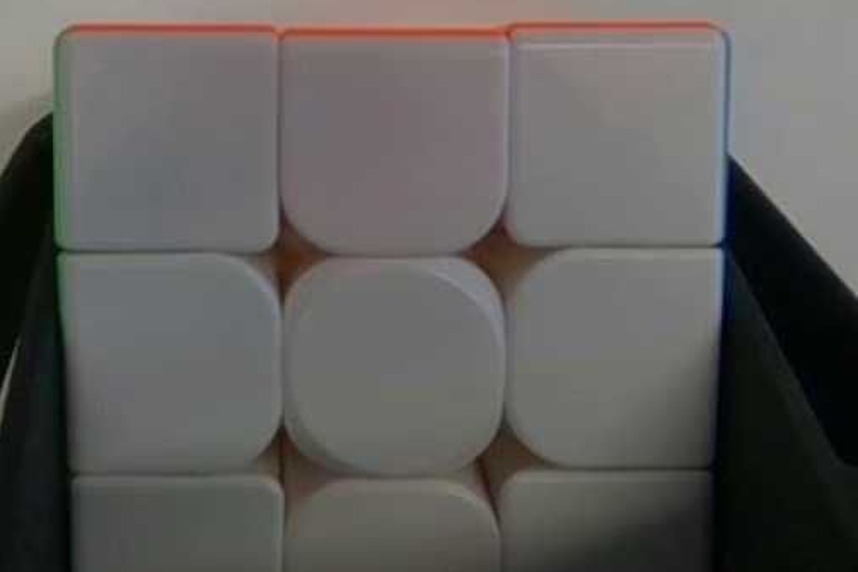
the small white-topped puzzle cube at 388,89 span across (centimeters):
2.0
the small white-topped puzzle cube at 388,89 distance to camera (centimeters):
9.9
